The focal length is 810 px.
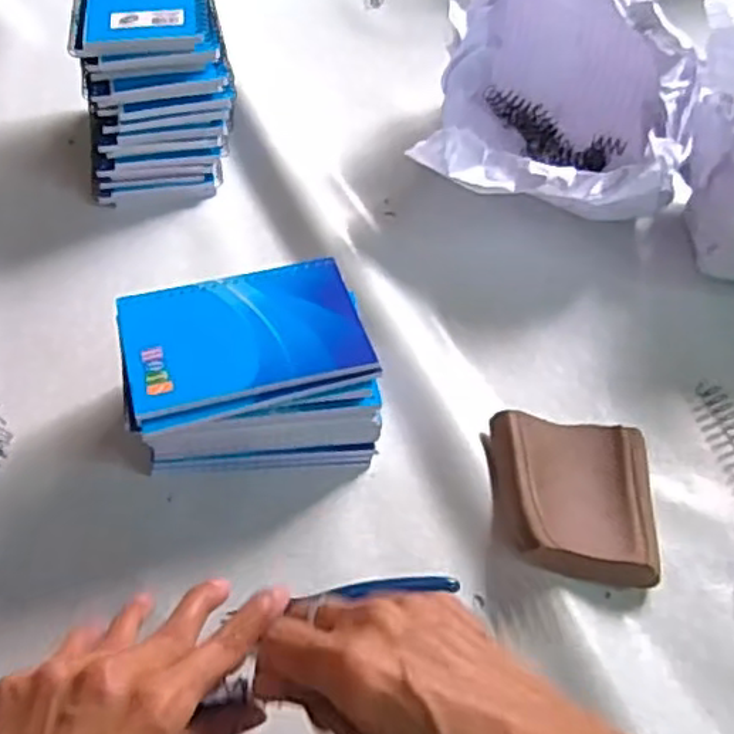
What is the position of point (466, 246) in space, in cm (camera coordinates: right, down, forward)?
(7.3, -9.2, 61.8)

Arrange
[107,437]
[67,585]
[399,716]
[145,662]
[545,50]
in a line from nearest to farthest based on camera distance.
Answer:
[399,716]
[145,662]
[67,585]
[107,437]
[545,50]

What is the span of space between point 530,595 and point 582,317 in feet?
0.675

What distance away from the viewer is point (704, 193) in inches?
23.39

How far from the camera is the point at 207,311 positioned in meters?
0.448

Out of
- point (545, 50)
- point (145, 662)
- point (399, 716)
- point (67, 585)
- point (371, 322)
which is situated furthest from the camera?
point (545, 50)

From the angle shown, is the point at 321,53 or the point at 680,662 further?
the point at 321,53

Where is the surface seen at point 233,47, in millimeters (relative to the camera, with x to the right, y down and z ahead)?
(-119, -287, 690)

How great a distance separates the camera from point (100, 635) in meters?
0.373

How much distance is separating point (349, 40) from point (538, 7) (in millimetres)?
180

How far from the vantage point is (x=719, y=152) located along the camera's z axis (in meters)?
0.571

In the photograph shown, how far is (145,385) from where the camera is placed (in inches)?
16.32

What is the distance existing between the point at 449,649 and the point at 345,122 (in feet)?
1.556

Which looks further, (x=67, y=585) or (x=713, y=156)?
(x=713, y=156)

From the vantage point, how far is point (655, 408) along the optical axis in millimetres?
546

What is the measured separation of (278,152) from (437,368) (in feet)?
0.745

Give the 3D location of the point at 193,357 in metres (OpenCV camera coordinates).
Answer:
(-0.093, -0.006, 0.428)

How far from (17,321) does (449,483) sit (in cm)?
30.4

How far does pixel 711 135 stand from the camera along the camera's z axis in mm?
585

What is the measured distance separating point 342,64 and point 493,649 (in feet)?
1.818

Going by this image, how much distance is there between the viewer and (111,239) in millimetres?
586

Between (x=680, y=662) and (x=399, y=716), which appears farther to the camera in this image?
(x=680, y=662)

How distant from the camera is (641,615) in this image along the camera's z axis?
469 millimetres
